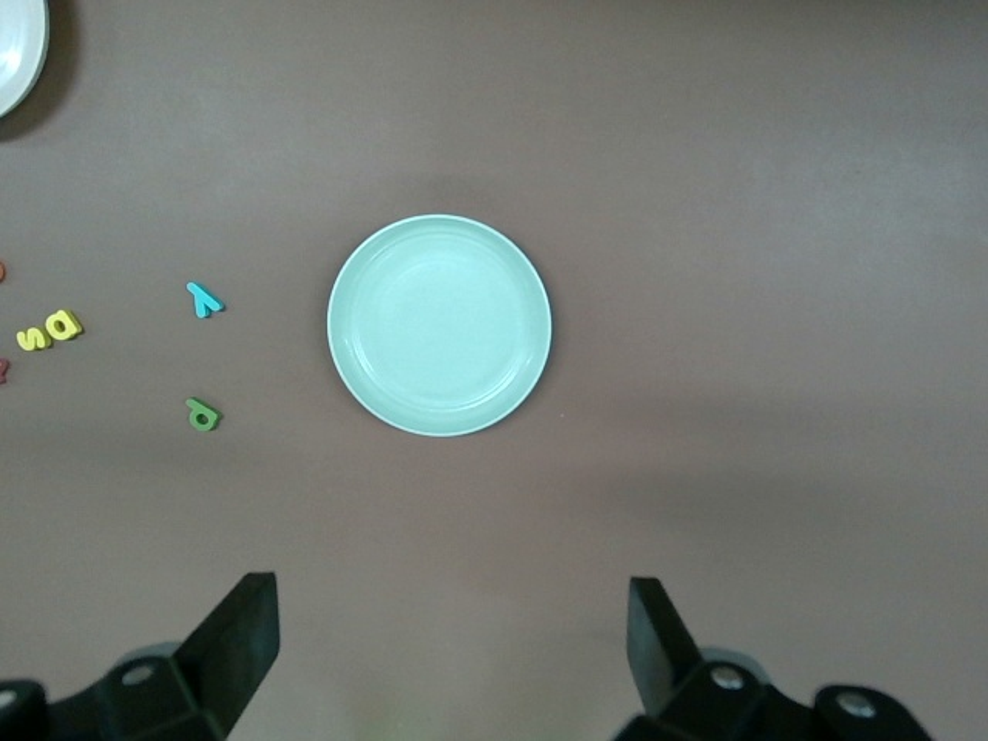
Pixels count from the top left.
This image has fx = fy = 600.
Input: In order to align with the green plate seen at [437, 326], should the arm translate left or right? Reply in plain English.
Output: Left, judging by the image.
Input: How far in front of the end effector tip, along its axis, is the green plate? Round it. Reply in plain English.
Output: 0.40m.
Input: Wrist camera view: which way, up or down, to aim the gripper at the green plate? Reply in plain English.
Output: Up, in the camera frame.
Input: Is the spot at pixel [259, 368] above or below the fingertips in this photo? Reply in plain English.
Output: In the photo, the spot at pixel [259, 368] is above the fingertips.
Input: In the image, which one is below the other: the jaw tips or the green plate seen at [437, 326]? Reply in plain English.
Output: In the image, the jaw tips are below the green plate seen at [437, 326].
